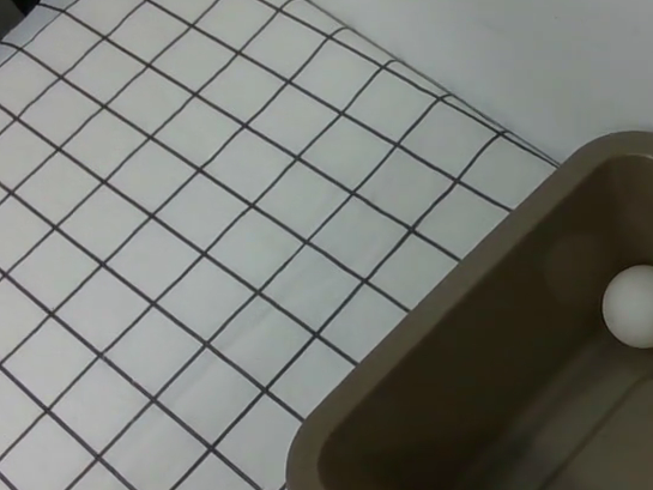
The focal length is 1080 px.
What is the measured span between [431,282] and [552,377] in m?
0.09

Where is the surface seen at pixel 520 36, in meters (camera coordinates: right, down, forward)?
(0.094, -0.102, 0.526)

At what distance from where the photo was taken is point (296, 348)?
1.927 feet

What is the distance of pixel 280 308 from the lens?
1.985ft

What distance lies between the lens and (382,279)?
59.6cm

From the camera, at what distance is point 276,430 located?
563 millimetres

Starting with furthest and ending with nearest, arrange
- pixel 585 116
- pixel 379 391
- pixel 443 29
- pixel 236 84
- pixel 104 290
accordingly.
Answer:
pixel 236 84 → pixel 104 290 → pixel 443 29 → pixel 585 116 → pixel 379 391

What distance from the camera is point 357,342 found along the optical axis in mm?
577

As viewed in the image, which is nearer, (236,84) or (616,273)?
(616,273)

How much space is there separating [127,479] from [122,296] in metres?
0.12

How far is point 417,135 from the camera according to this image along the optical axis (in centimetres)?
64.6

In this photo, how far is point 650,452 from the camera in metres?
0.49

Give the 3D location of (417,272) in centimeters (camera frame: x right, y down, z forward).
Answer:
(4.9, 1.5, 59.1)

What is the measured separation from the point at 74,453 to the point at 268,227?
0.530 ft

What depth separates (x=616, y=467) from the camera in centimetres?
49.3

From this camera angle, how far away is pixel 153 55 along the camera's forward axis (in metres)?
0.75

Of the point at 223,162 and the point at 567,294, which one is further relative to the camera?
the point at 223,162

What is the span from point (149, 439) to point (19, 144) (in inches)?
9.88

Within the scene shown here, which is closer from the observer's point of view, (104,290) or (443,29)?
(443,29)

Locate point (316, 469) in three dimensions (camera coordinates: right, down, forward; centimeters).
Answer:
(-0.4, 9.1, 44.1)

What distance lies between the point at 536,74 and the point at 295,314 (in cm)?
18.3

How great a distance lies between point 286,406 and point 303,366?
0.02 meters

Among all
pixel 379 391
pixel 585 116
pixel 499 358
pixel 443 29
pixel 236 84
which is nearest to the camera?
pixel 379 391
